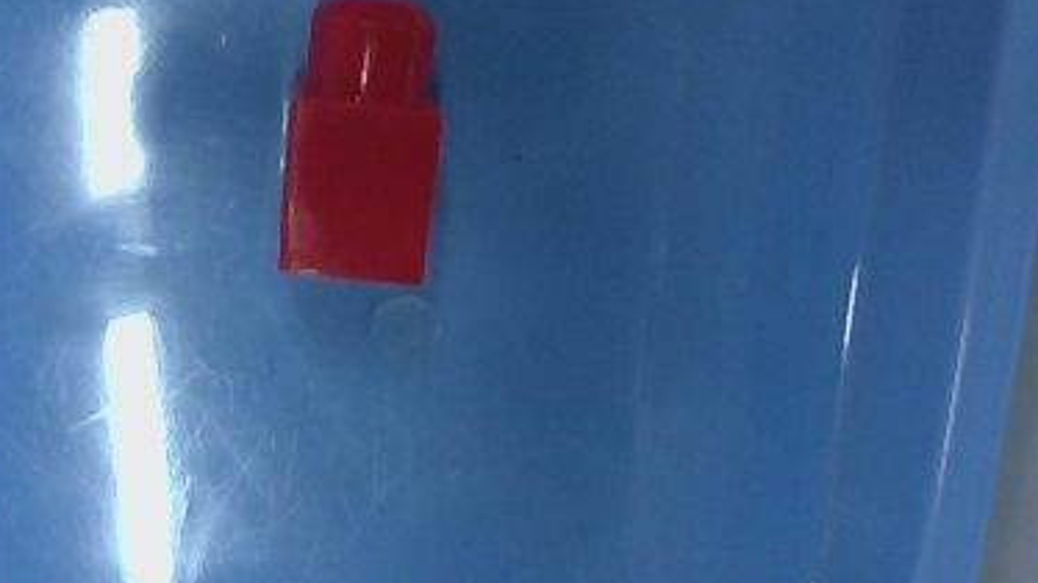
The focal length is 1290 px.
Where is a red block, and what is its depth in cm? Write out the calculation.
Pixel: (362, 140)
Endpoints: (291, 129), (440, 146)
Size in pixels = sqrt((440 - 291)^2 + (146 - 129)^2) = 150 px
Actual size: about 3.1 cm
Depth = focal length * actual size / size in pixels = 1290 * 3.1 / 150 = 26.7 cm
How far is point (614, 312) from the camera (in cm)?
30.7
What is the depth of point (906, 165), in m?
0.289
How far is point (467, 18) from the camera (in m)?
0.288
